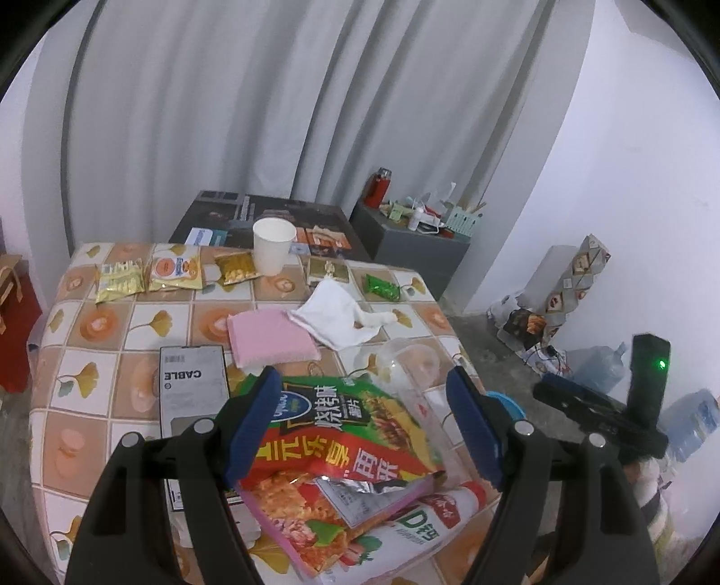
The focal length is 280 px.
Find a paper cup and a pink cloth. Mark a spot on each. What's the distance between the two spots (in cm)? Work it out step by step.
Paper cup: pixel (272, 245), depth ≈ 41.8 cm
Pink cloth: pixel (270, 338), depth ≈ 33.1 cm
Gap across the image ≈ 13.6 cm
Depth gap = 41.8 − 33.1 = 8.7 cm
Straight-line distance = √(gap across the image² + depth gap²) = √(13.6² + 8.7²) = 16.1 cm
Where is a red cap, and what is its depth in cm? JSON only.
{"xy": [476, 491], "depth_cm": 21.9}
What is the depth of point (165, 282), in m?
0.348
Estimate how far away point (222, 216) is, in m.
0.703
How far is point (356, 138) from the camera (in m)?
1.007
